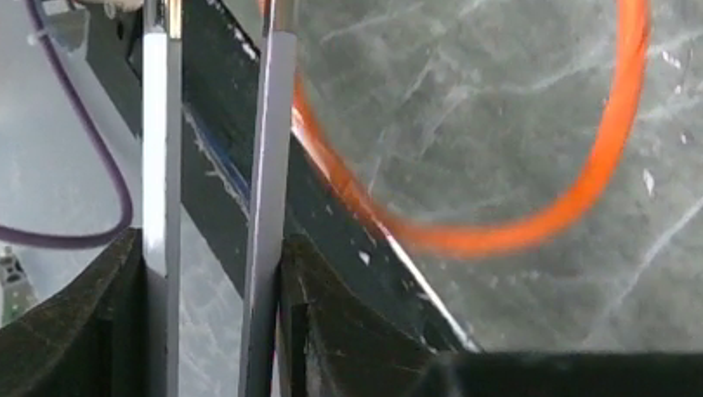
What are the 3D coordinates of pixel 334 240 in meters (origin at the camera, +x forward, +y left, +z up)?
(0.304, 0.008, -0.016)

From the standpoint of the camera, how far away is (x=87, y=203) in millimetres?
516

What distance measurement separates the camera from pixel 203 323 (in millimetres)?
422

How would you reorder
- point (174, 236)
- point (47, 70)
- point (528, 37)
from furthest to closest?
point (47, 70) → point (528, 37) → point (174, 236)

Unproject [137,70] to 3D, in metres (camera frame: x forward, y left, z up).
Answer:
(0.380, 0.112, 0.067)

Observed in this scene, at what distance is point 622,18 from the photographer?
186mm

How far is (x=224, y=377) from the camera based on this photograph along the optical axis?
42.3 cm

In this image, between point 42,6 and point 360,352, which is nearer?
point 360,352

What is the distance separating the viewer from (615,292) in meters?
0.215

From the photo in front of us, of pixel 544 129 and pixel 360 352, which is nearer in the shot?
pixel 360 352

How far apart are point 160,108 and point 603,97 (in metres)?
0.122

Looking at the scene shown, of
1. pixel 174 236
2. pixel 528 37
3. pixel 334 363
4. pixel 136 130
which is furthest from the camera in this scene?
pixel 136 130

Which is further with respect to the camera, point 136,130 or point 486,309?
point 136,130

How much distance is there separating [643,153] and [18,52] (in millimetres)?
481

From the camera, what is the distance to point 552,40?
20.2 centimetres

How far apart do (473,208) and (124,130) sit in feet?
0.809

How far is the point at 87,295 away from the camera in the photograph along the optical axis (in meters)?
0.104

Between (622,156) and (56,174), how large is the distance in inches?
17.99

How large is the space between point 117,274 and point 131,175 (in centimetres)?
33.6

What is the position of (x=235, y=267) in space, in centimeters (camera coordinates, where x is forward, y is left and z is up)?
(36.6, 5.8, -3.4)

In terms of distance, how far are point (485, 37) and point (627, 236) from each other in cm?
6.6

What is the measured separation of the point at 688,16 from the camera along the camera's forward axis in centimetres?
17.5

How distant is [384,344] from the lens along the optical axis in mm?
91
